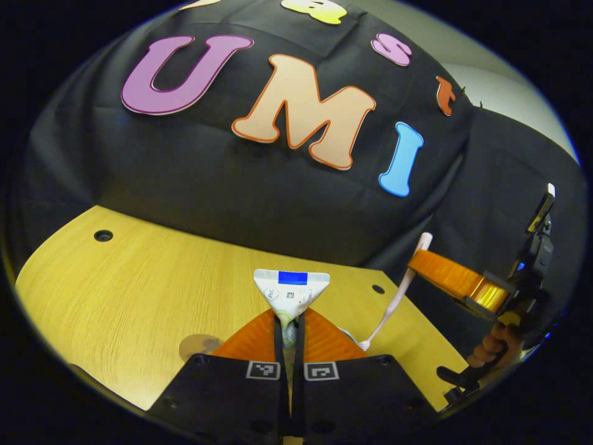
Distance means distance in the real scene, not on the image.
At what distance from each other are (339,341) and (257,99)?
1.637 ft

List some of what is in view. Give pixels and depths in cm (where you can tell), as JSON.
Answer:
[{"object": "pale toothbrush", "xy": [397, 296]}, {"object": "round brown coaster", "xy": [197, 345], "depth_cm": 21.3}, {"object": "yellow wooden table", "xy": [145, 290], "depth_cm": 25.5}, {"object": "white toothpaste tube", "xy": [291, 289], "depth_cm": 11.8}]

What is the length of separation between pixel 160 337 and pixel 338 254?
1.880 feet

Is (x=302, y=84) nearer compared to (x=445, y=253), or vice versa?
(x=302, y=84)

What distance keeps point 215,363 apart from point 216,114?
0.484 meters

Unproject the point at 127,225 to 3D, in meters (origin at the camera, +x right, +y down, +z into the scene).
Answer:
(-0.442, 0.006, 0.378)

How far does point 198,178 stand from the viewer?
0.428 metres

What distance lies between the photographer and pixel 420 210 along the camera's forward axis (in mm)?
612

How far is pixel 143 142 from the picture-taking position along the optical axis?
33.4cm

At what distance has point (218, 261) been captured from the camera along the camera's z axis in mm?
445

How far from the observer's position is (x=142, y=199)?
0.405 metres

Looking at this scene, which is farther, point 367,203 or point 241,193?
point 367,203

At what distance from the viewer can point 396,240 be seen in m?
0.664

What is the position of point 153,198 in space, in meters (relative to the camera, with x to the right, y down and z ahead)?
(-0.370, -0.075, 0.414)

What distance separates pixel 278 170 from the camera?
0.473 metres

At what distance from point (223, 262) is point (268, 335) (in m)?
0.391

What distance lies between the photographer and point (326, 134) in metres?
0.455
